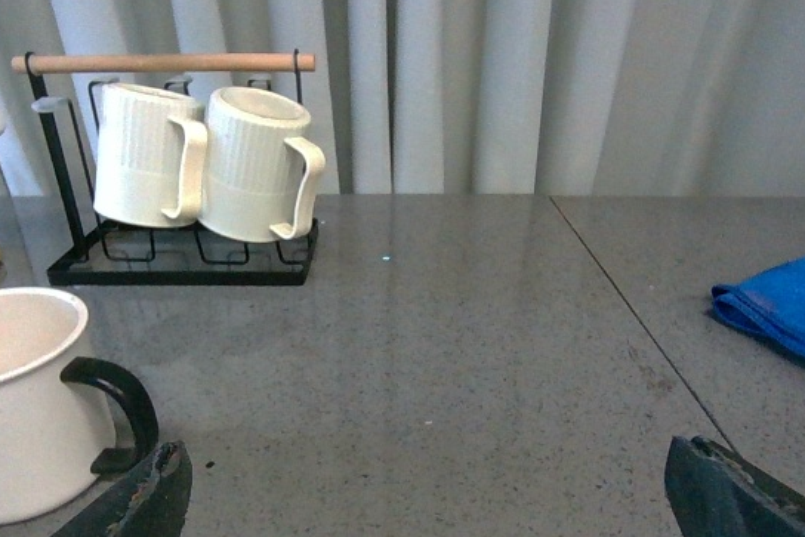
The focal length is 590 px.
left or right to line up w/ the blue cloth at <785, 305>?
Going by the photo, right.

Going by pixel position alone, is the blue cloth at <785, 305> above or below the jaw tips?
The blue cloth at <785, 305> appears above the jaw tips in the image.

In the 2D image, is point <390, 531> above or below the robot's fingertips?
Point <390, 531> appears below the robot's fingertips in the 2D image.

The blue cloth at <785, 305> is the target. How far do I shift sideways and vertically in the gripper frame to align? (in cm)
You'd move 28.2 centimeters right and 12.3 centimeters down.

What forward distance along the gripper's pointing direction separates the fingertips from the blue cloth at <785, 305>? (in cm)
About 27.9 centimeters.

